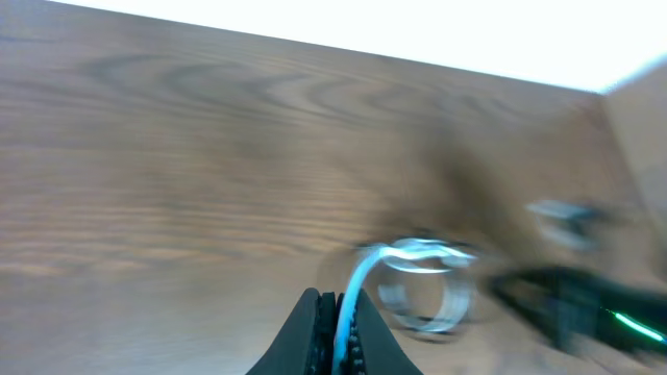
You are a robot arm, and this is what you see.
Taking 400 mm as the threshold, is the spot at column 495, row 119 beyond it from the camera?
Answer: Yes
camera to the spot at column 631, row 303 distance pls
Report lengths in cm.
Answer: Roughly 28.1 cm
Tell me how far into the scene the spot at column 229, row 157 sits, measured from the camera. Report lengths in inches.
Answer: Roughly 17.8 in
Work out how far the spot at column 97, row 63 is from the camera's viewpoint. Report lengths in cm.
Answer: Roughly 42.9 cm
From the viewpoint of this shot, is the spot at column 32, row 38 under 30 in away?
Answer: Yes
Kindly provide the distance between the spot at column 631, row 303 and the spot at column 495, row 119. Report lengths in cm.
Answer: Roughly 47.2 cm
